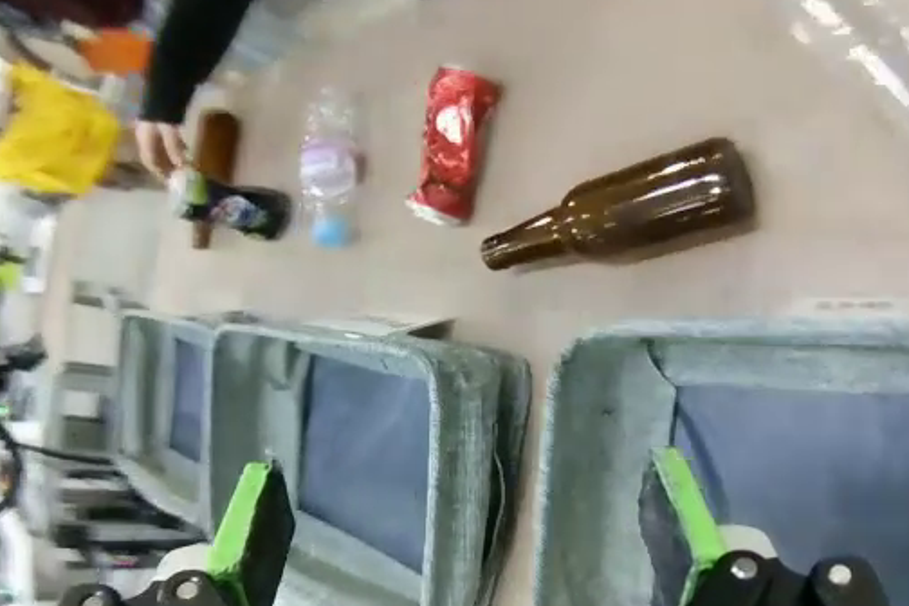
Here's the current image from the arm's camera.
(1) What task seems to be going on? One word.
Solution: Sorting
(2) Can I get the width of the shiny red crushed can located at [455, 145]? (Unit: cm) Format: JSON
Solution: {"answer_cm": 5.2}
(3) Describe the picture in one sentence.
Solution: A gripper with green-edged fingers faces grey bins and a table holding bottles and crushed cans, while a person's hand reaches in at the upper left.
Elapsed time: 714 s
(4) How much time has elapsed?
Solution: 714 seconds
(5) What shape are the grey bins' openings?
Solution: Rectangular with rounded corners
